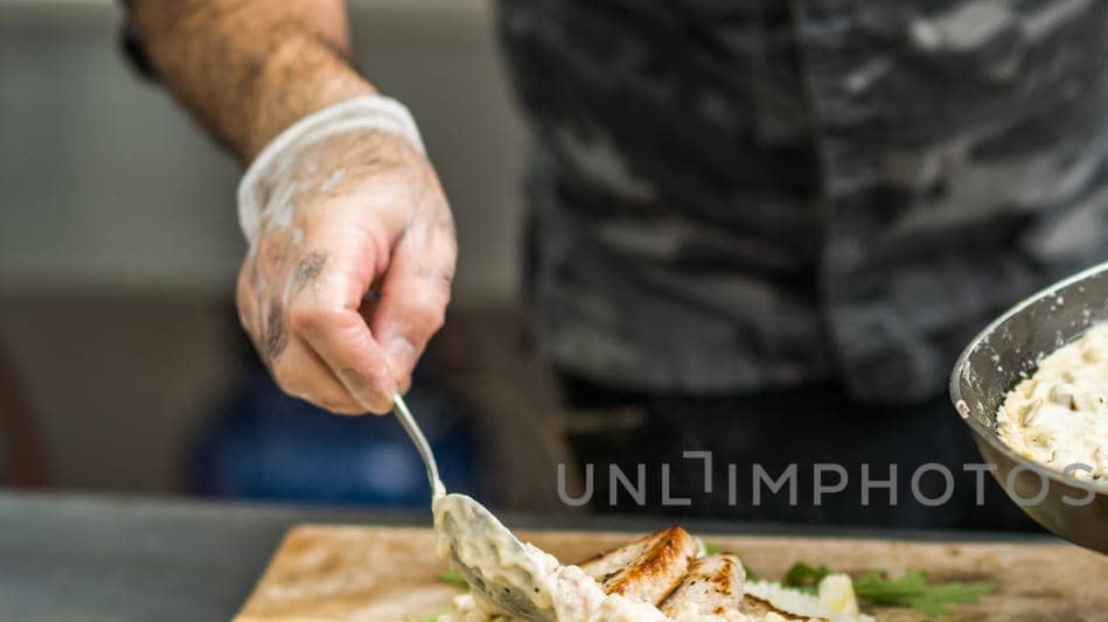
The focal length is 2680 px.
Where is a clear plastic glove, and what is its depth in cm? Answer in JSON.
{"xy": [346, 254], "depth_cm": 103.2}
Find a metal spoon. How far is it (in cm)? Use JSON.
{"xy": [485, 546], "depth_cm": 99.0}
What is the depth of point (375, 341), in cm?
104.1
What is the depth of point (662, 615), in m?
0.99
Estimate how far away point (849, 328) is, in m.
1.29
